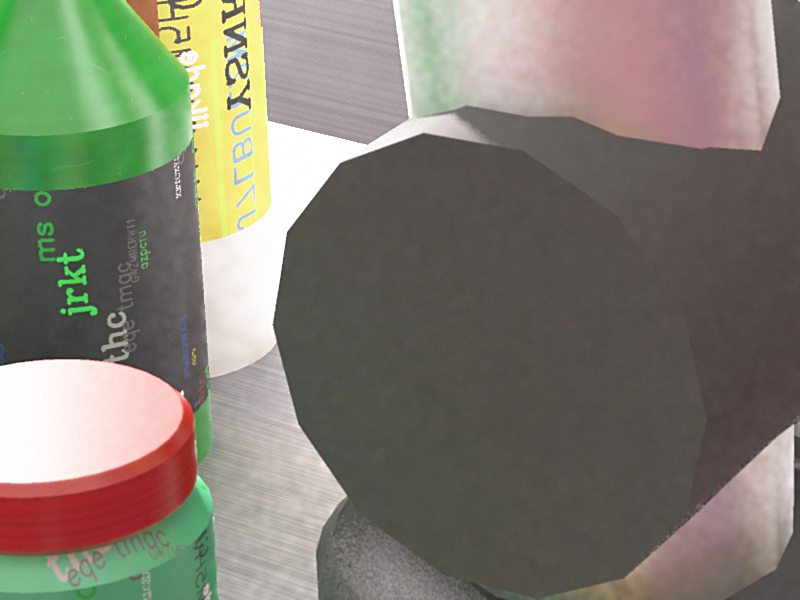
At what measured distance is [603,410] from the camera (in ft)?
2.294

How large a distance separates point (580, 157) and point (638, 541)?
8.0cm

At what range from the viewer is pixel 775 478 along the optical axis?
0.752 meters

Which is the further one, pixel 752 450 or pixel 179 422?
pixel 752 450

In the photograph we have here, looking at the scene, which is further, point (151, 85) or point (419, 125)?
point (151, 85)

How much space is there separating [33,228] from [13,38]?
47 mm

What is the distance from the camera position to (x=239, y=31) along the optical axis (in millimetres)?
914

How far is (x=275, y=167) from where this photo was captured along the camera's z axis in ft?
3.548

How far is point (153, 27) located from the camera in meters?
0.899

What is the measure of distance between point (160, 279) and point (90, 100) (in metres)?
0.052

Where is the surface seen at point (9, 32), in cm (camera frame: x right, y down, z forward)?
(-9.5, -6.5, 84.5)

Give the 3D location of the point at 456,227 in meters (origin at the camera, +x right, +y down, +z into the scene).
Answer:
(0.011, -0.015, 0.702)

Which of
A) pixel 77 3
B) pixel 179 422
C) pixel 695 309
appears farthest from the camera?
pixel 77 3

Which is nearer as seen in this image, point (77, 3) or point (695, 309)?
point (695, 309)

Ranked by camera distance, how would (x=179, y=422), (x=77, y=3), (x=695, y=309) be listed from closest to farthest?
(x=179, y=422) < (x=695, y=309) < (x=77, y=3)

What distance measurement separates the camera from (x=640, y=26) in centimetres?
69.6

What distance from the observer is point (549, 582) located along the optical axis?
28.47 inches

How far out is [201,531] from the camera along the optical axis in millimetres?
642

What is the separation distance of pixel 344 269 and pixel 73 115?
0.141 meters

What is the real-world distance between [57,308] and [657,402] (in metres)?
0.215

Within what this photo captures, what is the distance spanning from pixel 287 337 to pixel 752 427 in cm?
10.1

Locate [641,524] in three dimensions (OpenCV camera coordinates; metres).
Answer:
(0.049, 0.046, 0.705)

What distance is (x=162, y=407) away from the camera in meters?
0.645
